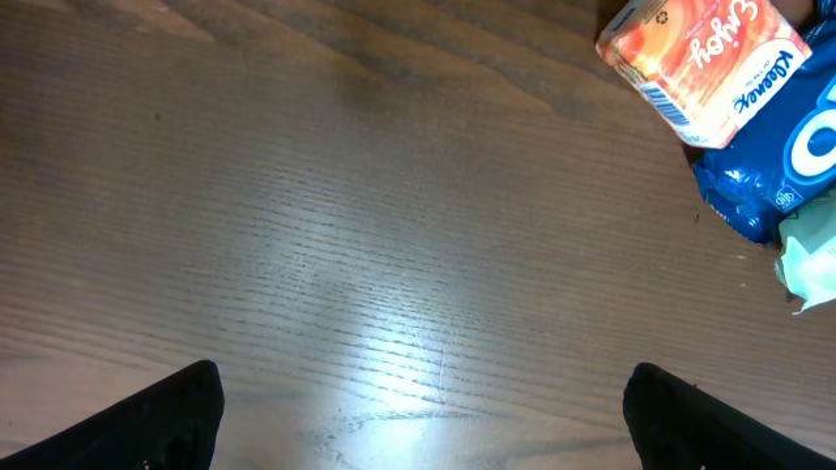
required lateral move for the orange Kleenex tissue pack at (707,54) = right
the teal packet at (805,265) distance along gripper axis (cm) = 10
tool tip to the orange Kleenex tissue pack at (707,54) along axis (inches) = 5
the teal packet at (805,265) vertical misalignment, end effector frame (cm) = down by 3
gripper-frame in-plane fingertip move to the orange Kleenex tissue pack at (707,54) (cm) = right by 12; up by 6
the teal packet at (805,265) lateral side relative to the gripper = right
